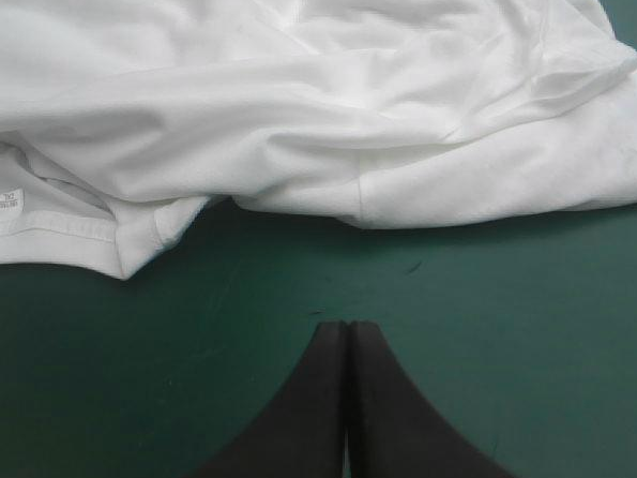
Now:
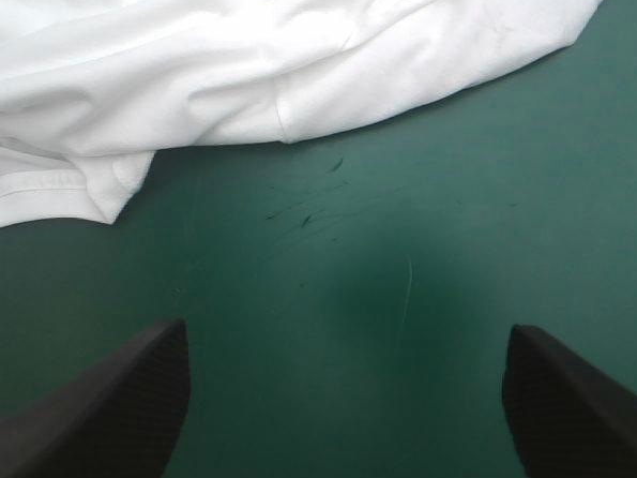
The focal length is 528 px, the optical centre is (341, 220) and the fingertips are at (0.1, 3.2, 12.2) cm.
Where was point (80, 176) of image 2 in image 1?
[113, 228]
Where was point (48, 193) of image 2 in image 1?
[70, 238]
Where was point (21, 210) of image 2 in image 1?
[32, 249]
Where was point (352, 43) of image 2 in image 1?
[454, 139]
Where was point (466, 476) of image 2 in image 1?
out of view
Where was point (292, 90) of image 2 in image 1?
[379, 170]
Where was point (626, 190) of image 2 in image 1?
out of view
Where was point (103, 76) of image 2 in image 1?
[187, 103]
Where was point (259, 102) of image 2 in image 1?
[341, 172]
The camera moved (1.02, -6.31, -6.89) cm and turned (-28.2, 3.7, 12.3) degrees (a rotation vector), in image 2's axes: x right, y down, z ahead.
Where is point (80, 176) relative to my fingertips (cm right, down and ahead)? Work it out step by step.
Same point in image 1: (113, 228)
Lens distortion: small
Corrected for the turn = (113, 228) rotated by (28.2, -3.7, -12.3) degrees = (23, 8)
Parallax in y = 8 - 176 = -168 px
Pixels from centre = 8 - 220 = -212 px
Depth = (focal length * move down - pixels from centre * move ahead) / parallax = (528 * (-6.31) - (-212) * (-6.89)) / (-168) = (-3331.68 - 1460.68) / (-168) = -4792.36 / (-168) = 28.5 cm
Right of the camera: about -13.9 cm
Down from the camera: about -2.4 cm
Offset = (right, down, depth) - fingertips = (-13.9, -2.4, 28.5) - (0.1, 3.2, 12.2) = (-14.0, -5.6, 16.3) cm
Between the fingers? no
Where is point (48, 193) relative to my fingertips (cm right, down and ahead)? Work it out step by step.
Same point in image 1: (70, 238)
Lens distortion: small
Corrected for the turn = (70, 238) rotated by (28.2, -3.7, -12.3) degrees = (-19, 31)
Parallax in y = 31 - 193 = -162 px
Pixels from centre = 31 - 220 = -189 px
Depth = (focal length * move down - pixels from centre * move ahead) / parallax = (528 * (-6.31) - (-189) * (-6.89)) / (-162) = (-3331.68 - 1302.21) / (-162) = -4633.89 / (-162) = 28.6 cm
Right of the camera: about -15.7 cm
Down from the camera: about -1.5 cm
Offset = (right, down, depth) - fingertips = (-15.7, -1.5, 28.6) - (0.1, 3.2, 12.2) = (-15.8, -4.7, 16.4) cm
Between the fingers? no
